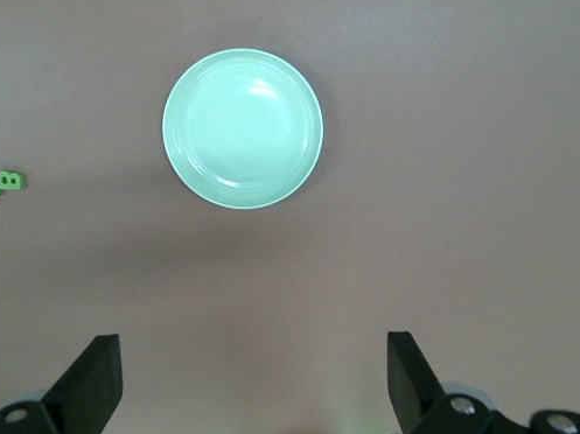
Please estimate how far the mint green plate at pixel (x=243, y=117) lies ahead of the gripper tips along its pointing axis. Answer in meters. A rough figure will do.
The gripper's remaining advance to be level with the mint green plate at pixel (x=243, y=117) is 0.42 meters.
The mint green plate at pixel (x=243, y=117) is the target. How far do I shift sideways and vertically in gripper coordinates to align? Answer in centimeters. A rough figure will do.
In the tool frame, pointing the fingers straight at the mint green plate at pixel (x=243, y=117) calls for a shift of 4 centimeters left and 9 centimeters up.
